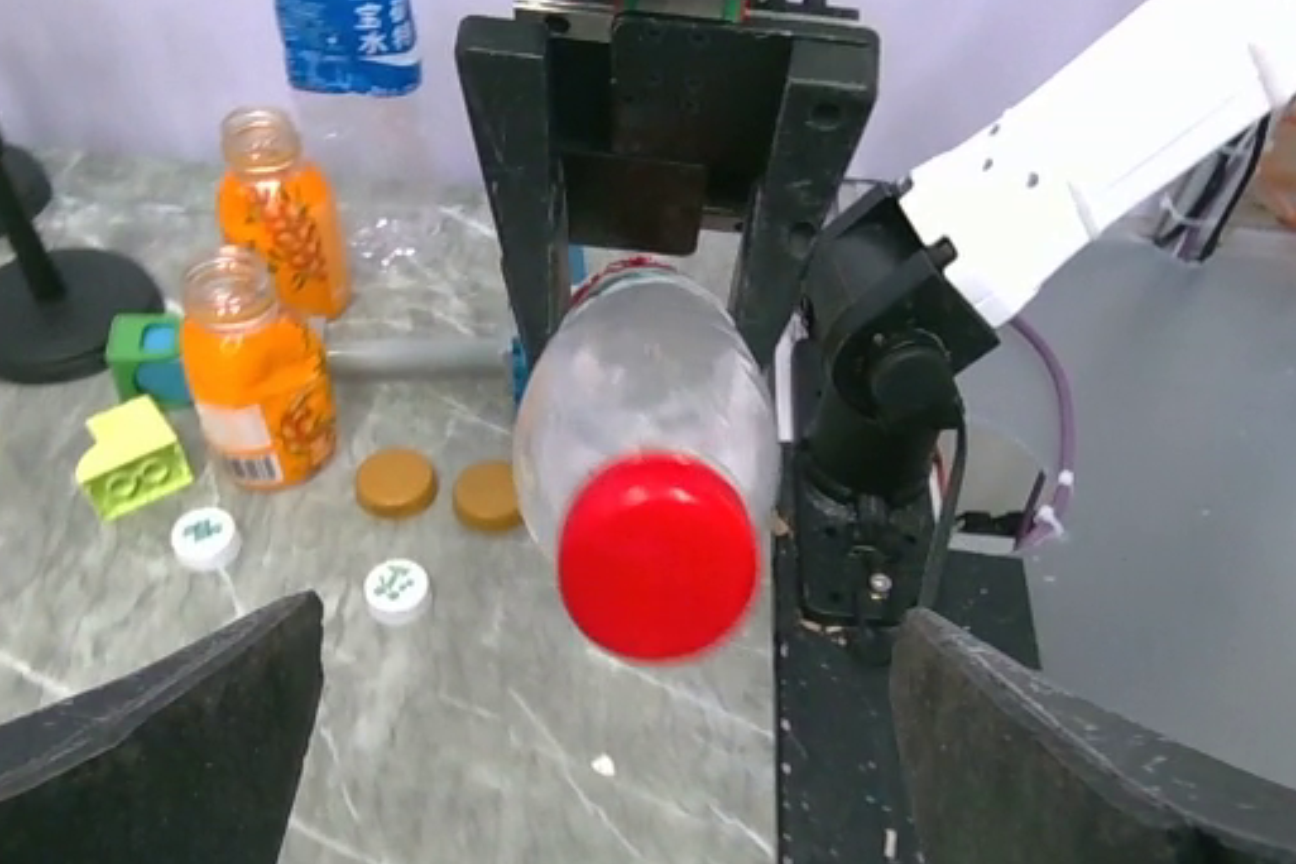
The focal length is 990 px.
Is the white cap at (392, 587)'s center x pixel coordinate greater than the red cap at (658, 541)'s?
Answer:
no
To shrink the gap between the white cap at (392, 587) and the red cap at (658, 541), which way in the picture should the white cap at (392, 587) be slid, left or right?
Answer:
right
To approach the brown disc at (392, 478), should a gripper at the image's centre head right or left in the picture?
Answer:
left
